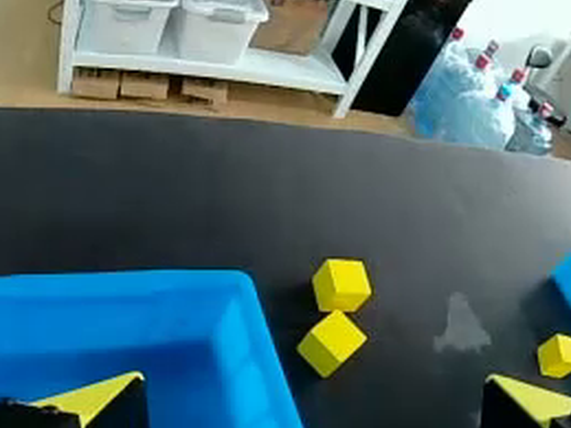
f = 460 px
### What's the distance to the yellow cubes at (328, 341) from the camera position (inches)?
11.6 inches

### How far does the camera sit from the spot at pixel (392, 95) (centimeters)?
194.1 centimeters

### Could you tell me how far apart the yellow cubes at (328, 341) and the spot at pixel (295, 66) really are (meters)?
1.570 meters

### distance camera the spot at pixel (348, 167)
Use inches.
18.6 inches

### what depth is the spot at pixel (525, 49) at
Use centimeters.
259.4 centimeters

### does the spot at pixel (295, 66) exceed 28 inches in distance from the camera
Yes

